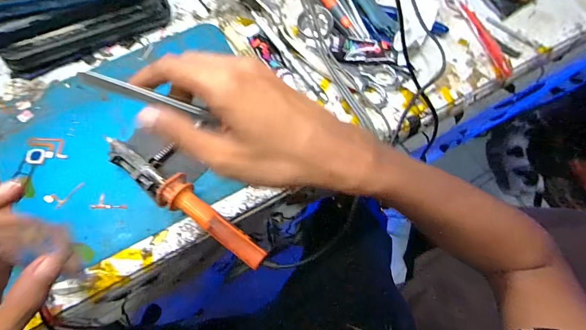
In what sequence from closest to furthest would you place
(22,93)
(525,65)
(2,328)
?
(2,328) → (22,93) → (525,65)

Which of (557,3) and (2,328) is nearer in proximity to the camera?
(2,328)

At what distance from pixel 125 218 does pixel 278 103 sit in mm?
216

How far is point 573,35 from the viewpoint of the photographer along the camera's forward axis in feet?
1.363

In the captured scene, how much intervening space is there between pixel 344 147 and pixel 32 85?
0.359 metres

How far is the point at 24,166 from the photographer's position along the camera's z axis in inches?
12.71

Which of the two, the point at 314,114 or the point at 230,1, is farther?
the point at 230,1

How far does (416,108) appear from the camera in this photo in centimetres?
36.5

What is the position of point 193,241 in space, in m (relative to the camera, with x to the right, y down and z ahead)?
(-0.094, 0.072, 0.308)

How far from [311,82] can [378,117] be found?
0.081 metres

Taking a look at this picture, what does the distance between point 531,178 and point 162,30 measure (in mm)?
1268

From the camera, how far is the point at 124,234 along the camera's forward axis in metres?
0.307

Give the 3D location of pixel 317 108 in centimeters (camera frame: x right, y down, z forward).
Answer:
(1.5, -3.4, 20.1)

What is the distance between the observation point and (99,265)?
295 mm

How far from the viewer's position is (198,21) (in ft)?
1.275

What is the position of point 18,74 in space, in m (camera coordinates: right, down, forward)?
(-0.301, -0.098, 0.356)

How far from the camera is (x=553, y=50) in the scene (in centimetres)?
41.0

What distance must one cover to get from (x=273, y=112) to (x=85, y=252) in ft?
0.787

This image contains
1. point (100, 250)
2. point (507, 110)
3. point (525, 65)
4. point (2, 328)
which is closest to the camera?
point (2, 328)

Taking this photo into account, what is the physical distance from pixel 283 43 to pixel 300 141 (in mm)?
220

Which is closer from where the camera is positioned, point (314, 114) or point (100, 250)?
point (314, 114)

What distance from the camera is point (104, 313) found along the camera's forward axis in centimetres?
35.6

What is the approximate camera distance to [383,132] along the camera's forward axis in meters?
0.352
